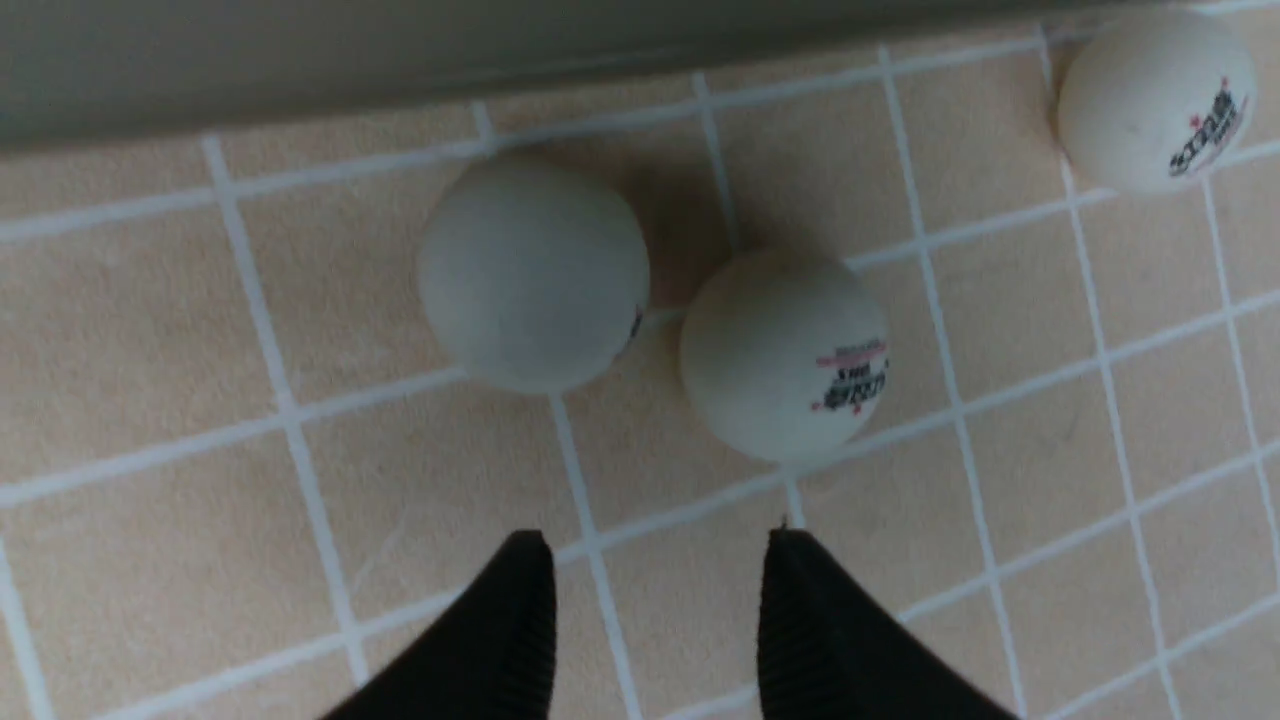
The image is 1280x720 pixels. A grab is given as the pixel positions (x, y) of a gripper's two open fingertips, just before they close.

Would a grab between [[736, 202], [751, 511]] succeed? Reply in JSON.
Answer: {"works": true}

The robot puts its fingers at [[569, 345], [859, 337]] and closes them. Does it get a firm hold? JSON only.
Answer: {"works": false, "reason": "finger_hits_object"}

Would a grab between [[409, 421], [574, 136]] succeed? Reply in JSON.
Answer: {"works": true}

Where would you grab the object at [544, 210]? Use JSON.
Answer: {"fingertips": [[443, 122], [576, 440]]}

